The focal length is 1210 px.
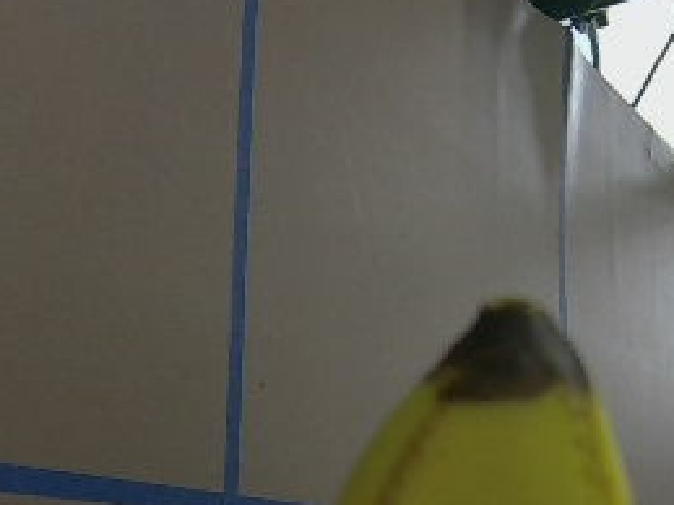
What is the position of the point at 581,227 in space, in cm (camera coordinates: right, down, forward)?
(19.3, -1.9, 95.9)

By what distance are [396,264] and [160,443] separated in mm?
235

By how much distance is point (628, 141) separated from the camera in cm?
108.5

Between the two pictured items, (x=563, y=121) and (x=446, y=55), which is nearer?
(x=446, y=55)

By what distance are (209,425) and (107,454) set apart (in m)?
0.07

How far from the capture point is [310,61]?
637 millimetres

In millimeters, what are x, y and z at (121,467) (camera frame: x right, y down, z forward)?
(-85, 85, 473)

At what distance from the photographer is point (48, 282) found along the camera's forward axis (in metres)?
0.45

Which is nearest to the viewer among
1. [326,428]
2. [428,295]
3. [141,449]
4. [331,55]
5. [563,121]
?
[141,449]

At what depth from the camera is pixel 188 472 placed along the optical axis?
508 mm

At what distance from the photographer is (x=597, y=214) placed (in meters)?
0.99

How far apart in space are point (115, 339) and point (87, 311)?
19mm

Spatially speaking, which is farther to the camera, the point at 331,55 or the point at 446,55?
the point at 446,55

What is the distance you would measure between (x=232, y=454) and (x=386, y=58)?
27.7 centimetres

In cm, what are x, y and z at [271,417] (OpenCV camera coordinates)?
(-3.1, 7.8, 56.6)

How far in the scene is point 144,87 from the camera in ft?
1.70

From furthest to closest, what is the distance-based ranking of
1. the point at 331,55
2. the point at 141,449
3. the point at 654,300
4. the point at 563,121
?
the point at 654,300, the point at 563,121, the point at 331,55, the point at 141,449

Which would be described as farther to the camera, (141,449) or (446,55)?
(446,55)

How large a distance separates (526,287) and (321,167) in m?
0.27

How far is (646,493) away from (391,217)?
45.1 cm

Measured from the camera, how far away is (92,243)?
47.7cm

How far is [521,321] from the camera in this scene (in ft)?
0.47

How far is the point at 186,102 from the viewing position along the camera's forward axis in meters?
0.54
